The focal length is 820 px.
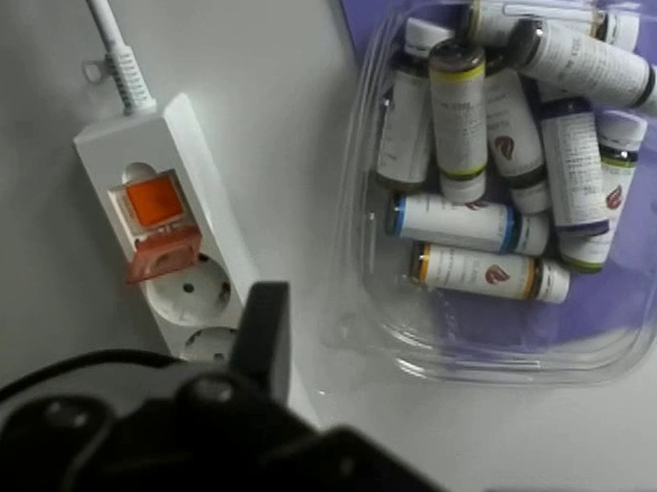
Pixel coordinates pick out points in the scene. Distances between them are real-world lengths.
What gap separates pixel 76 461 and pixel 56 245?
349 mm

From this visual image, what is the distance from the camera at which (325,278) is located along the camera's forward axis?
0.433m

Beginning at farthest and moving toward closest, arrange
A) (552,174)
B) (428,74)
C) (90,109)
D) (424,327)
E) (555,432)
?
(555,432) → (424,327) → (90,109) → (552,174) → (428,74)

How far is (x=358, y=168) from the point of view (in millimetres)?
408

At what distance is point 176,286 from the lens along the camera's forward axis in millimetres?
409

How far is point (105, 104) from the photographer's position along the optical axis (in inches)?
15.78

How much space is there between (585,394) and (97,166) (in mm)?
287

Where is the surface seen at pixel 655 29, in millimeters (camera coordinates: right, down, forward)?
(152, -101, 375)

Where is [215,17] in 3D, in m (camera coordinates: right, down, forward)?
(-0.053, -0.107, 0.383)

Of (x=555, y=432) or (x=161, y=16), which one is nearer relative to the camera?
(x=161, y=16)

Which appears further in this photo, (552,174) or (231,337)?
(231,337)

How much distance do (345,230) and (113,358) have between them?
0.145m

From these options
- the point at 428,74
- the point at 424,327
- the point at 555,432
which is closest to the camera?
the point at 428,74

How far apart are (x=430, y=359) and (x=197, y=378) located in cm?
34.0

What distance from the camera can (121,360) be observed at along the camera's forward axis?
0.451m

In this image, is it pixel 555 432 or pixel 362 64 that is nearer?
pixel 362 64

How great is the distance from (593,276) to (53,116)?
0.929 ft

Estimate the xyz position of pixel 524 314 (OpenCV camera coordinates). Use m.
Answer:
(0.104, 0.036, 0.432)

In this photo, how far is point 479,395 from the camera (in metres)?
0.459

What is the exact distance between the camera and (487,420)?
1.525ft

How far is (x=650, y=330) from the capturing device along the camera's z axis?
17.20 inches

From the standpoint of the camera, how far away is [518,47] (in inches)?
13.40

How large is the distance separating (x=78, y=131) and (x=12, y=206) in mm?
55
